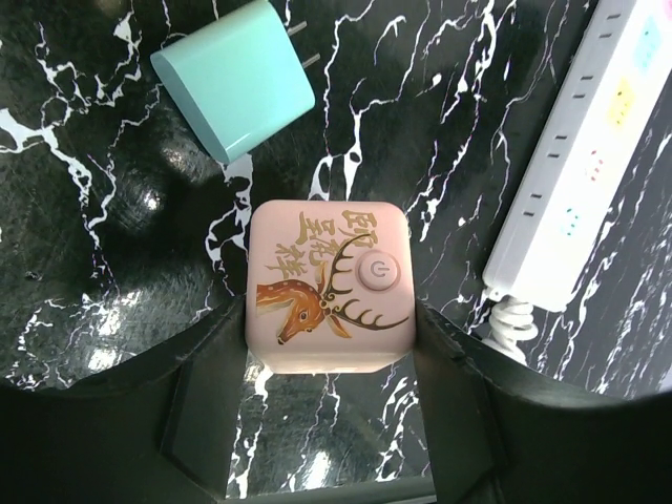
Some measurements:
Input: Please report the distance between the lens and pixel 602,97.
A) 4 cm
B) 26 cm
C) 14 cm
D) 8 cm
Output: B
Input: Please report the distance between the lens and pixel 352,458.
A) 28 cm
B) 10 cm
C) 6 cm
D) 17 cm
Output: A
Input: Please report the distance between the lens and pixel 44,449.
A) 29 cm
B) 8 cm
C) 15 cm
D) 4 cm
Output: D
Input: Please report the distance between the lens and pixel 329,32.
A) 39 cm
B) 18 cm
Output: B
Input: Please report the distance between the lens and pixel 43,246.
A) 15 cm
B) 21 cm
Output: A
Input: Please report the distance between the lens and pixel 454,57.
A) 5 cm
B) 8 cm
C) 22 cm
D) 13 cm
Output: C
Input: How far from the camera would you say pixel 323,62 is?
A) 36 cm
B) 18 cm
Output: B
